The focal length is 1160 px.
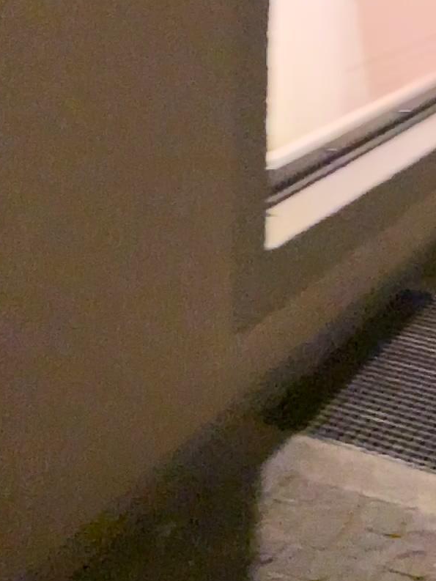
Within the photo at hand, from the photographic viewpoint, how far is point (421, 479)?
8.24ft

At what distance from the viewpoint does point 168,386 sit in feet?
8.21

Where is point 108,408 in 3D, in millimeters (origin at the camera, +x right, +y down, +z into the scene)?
(-214, 230, 2292)

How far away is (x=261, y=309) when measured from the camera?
2.89m

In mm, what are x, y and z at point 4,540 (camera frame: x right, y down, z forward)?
(-376, 439, 2080)

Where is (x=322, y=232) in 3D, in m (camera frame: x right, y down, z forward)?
(0.28, -0.16, 3.11)

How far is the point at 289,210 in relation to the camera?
2984 mm

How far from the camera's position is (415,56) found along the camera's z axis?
4.14 metres

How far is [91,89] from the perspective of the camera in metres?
2.04

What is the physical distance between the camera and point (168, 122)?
7.52 ft

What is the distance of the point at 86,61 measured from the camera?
6.57ft

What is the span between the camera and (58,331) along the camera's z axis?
2.09 metres
